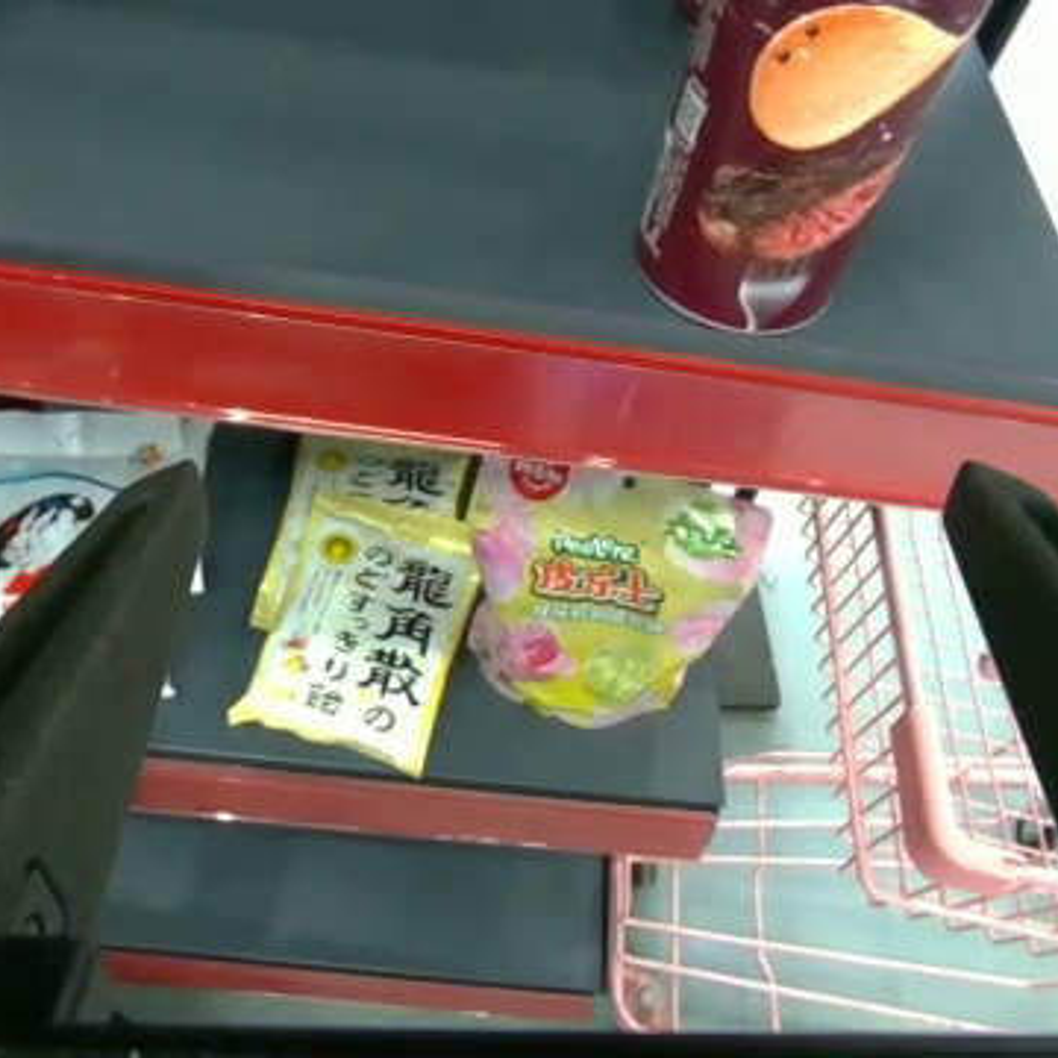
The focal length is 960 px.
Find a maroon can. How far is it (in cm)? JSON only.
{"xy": [815, 72], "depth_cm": 23.3}
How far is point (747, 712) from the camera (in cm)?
119.0
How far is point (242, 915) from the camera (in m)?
0.95
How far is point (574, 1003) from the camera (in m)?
0.95
